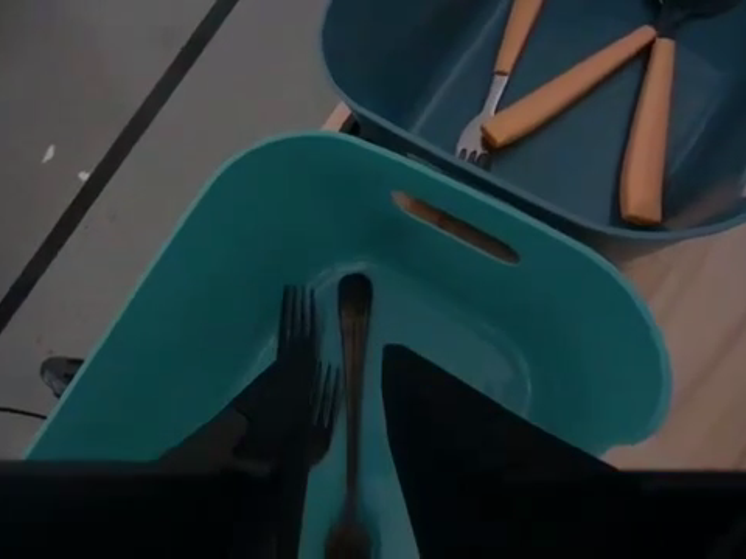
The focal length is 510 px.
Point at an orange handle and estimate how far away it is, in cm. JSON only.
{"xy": [541, 106], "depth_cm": 29.1}
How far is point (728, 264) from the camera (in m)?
0.25
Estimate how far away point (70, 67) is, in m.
1.65
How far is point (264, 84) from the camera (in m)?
1.41
